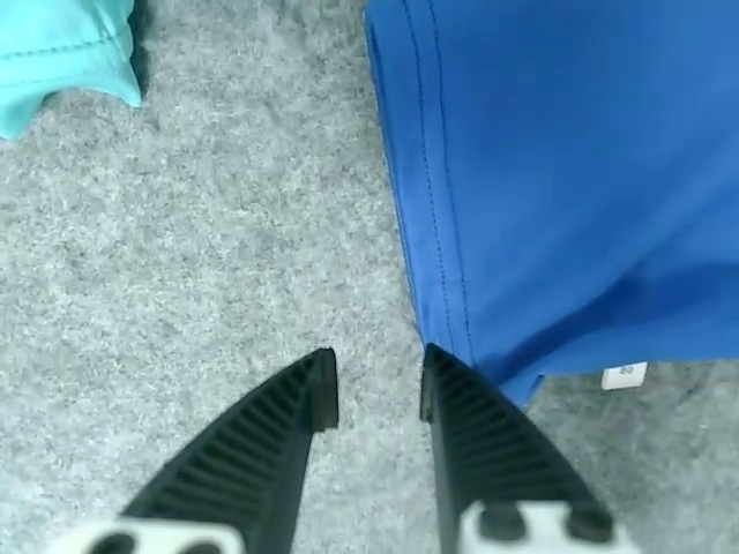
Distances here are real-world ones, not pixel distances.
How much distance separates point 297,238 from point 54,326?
101 mm

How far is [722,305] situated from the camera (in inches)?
7.18

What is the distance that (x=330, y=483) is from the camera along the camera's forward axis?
22.7 centimetres

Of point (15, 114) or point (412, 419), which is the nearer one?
point (15, 114)

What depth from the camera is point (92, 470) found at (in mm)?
224

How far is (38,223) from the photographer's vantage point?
18.8 cm

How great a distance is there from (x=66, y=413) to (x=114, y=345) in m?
0.039

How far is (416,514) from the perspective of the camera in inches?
9.17

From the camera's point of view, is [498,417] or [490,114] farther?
[490,114]

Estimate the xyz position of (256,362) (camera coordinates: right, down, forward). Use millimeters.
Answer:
(-44, 34, 208)

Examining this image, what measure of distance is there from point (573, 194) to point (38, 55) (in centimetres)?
16.4

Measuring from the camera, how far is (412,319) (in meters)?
0.202

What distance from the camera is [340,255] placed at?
7.58 inches

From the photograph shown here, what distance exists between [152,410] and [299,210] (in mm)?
105

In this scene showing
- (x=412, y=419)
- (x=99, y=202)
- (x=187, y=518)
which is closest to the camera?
(x=187, y=518)

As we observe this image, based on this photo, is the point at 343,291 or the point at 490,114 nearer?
the point at 490,114

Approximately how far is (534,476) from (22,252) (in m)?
0.191

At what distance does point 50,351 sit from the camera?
0.205 m

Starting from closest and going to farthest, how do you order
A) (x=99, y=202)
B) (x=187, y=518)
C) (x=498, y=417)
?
(x=187, y=518), (x=498, y=417), (x=99, y=202)

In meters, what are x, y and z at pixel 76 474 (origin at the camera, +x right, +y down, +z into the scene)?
(-0.125, 0.084, 0.224)

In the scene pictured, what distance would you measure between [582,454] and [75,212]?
22.2 cm

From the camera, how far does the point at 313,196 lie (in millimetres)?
186

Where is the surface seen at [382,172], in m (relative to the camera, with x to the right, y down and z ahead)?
(0.005, -0.037, 0.183)
